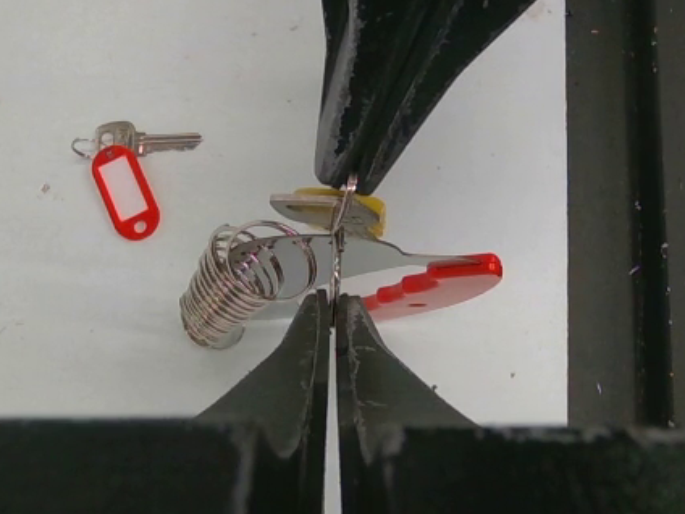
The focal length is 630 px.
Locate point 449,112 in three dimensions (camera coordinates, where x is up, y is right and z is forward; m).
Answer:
(0.070, 0.052, 0.303)

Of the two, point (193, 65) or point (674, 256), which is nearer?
point (674, 256)

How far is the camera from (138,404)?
0.28 metres

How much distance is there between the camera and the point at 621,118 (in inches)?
11.91

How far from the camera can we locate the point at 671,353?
0.27 m

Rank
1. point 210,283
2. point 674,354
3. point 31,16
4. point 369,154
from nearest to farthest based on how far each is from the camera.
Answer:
point 369,154 → point 210,283 → point 674,354 → point 31,16

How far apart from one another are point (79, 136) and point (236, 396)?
0.854 feet

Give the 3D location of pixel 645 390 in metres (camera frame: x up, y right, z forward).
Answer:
(-0.058, 0.132, 0.277)

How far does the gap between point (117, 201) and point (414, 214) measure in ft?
0.46

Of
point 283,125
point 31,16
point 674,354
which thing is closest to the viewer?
point 674,354

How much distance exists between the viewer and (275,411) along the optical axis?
0.08 m

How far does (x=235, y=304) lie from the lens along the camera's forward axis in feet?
0.58

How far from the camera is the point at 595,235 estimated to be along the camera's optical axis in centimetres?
29.0

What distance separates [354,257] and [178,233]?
0.16m

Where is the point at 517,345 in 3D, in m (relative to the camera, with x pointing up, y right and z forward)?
(-0.038, 0.076, 0.277)

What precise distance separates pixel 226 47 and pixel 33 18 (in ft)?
0.35

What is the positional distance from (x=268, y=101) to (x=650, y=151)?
184mm

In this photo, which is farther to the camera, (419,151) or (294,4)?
(294,4)

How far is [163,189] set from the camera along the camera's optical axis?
0.30 m

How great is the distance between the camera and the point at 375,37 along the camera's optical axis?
10.0 cm

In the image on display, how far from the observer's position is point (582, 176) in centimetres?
29.6

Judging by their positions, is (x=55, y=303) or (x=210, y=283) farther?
(x=55, y=303)

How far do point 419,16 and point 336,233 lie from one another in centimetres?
6.0
